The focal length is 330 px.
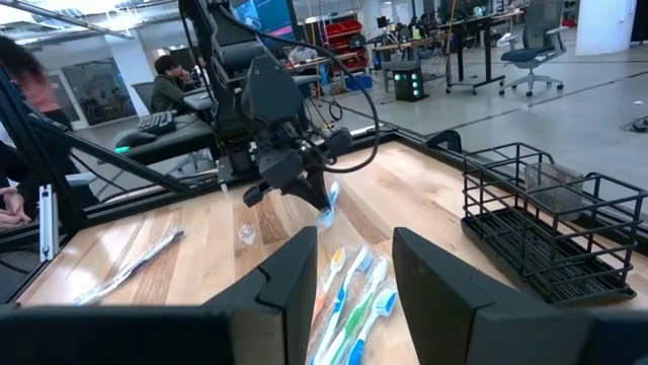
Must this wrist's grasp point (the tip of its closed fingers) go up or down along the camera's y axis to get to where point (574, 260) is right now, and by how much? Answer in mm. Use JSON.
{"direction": "down", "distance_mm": 50}

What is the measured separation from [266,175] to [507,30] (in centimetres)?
580.8

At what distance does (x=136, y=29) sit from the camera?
4659 millimetres

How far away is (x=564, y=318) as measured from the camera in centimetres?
3.9

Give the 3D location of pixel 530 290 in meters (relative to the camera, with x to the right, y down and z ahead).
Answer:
(0.187, 0.097, 0.297)

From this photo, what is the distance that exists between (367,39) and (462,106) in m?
2.104

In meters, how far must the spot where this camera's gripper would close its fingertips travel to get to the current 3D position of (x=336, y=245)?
0.339

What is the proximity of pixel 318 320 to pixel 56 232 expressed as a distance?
57.7 cm

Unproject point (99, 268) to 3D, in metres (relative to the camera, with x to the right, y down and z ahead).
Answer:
(-0.353, 0.133, 0.513)

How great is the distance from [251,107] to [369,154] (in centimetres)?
41.5

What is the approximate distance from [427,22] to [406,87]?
38.28 inches

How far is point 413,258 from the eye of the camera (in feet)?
0.274

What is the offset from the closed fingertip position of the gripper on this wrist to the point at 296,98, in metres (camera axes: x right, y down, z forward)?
(-0.044, -0.119, 0.283)

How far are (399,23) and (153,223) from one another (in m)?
5.248

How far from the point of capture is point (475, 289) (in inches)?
2.54

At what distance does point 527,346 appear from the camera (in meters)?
0.045

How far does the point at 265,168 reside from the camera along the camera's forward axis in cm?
41.6

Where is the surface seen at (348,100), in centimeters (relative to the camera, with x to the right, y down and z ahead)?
(41.5, -140.0, 561.8)

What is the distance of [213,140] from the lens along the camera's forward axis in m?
1.080

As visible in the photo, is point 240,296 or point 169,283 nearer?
point 240,296

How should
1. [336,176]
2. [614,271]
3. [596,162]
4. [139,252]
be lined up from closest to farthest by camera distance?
[614,271] → [139,252] → [336,176] → [596,162]

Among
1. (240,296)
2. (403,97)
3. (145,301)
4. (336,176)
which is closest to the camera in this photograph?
(240,296)

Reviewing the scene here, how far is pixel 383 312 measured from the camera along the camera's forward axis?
0.314 metres

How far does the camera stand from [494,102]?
12.728ft

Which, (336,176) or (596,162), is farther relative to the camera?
(596,162)

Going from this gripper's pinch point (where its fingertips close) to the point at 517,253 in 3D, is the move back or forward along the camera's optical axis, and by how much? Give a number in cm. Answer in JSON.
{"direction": "forward", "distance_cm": 22.9}

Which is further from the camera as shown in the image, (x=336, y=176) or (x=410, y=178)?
(x=336, y=176)
